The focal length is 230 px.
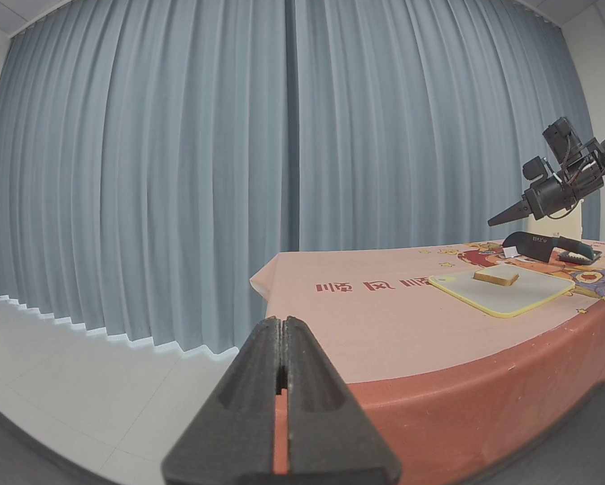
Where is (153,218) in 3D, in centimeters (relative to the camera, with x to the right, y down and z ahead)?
(-83.6, -11.5, 115.1)

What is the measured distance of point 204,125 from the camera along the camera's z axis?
1078 mm

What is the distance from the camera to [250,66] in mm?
1013

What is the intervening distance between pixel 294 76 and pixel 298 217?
0.775 metres

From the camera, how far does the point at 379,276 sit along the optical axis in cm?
48.9

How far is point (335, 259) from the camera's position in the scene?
63.9 centimetres

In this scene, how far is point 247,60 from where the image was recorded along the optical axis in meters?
1.006

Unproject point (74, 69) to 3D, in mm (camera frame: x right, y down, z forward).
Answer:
(-1633, -1185, 888)

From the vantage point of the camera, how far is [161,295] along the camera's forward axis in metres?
1.236

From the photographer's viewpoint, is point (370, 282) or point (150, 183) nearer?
point (370, 282)

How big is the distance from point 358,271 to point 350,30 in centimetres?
141.0

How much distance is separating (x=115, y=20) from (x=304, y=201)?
1924 mm

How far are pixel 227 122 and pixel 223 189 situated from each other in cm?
37.2

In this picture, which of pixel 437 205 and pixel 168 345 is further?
pixel 168 345

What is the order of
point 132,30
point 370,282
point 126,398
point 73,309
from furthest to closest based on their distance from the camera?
point 73,309 > point 132,30 > point 126,398 > point 370,282

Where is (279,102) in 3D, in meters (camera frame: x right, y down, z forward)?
(-0.108, -0.722, 1.065)

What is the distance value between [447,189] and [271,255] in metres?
1.069

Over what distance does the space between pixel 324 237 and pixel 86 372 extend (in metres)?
1.533

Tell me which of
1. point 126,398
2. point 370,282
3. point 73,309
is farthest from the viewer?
point 73,309

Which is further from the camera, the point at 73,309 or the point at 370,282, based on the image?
the point at 73,309

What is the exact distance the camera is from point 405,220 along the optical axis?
1.235 metres

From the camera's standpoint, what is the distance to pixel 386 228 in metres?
1.234

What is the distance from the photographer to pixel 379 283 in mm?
443
